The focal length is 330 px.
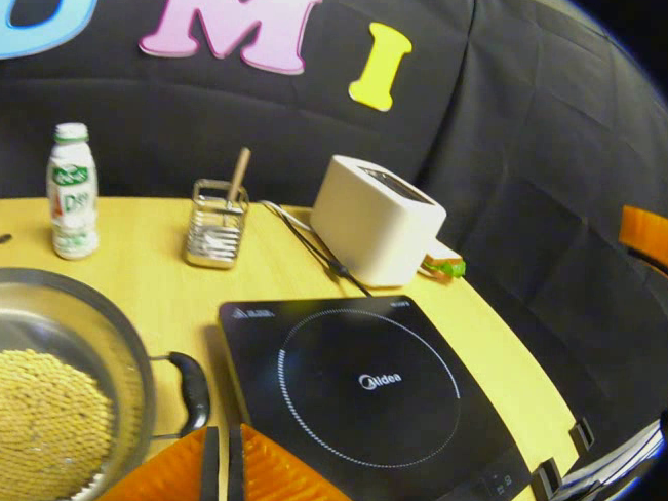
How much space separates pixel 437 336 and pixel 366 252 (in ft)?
0.598

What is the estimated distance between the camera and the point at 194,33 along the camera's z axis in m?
0.483

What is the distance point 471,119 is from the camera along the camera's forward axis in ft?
2.924

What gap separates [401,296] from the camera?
0.439 metres

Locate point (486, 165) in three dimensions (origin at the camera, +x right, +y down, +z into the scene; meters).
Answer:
(0.461, -0.274, 0.850)

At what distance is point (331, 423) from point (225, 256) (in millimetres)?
291

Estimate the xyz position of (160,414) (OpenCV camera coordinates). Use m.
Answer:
(-0.141, 0.164, 0.223)

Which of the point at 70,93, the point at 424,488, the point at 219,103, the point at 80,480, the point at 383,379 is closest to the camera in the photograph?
the point at 80,480

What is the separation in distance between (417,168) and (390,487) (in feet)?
3.120

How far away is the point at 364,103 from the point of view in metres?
0.777

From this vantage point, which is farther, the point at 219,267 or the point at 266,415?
the point at 219,267

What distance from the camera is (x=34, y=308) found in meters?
0.211

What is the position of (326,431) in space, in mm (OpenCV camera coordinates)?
(5, 159, 225)

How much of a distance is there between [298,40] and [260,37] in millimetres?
87

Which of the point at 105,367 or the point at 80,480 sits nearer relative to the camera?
the point at 80,480

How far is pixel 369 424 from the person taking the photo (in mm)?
245

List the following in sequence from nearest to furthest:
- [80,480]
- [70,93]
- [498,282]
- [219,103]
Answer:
[80,480], [70,93], [219,103], [498,282]

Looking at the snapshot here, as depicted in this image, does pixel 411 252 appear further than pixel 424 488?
Yes

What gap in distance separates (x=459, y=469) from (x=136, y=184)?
773 mm

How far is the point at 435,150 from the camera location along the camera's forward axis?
0.961 m

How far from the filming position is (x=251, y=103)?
0.643m

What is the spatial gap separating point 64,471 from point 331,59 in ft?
2.989

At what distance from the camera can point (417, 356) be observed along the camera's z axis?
0.345 meters
